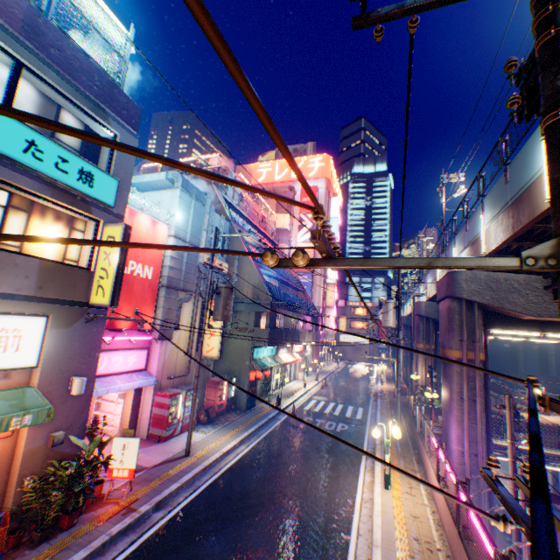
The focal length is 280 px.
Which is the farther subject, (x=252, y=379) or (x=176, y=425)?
(x=252, y=379)

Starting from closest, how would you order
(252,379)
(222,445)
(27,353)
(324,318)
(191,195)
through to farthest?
(27,353) < (222,445) < (191,195) < (252,379) < (324,318)

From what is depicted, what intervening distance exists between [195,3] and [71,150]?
944 centimetres

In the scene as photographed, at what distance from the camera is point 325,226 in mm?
2428

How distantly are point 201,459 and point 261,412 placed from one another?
23.8ft

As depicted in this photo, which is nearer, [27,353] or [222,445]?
[27,353]

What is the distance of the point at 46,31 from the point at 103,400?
1354 centimetres

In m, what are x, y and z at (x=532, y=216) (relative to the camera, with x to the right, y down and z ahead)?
(7.54, -1.89, 8.36)

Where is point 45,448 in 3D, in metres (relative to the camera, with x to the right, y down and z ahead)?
(-6.15, 4.43, 7.36)

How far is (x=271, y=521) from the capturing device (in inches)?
332

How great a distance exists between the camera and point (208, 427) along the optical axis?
1498 cm

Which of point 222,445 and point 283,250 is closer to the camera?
point 222,445

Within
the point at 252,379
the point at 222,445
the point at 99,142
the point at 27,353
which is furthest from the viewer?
the point at 252,379

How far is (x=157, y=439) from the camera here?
42.4 ft

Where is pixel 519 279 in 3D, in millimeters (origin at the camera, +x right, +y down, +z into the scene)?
(11812, -22, 13820)

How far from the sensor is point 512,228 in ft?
31.6

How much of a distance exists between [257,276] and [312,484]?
12.8 metres

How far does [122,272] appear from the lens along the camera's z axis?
8.47 metres

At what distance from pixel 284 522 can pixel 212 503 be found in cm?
241

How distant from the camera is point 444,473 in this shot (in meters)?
8.93

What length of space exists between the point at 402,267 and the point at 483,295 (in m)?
15.1

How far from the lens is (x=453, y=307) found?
49.2ft

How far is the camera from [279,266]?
8.76 feet
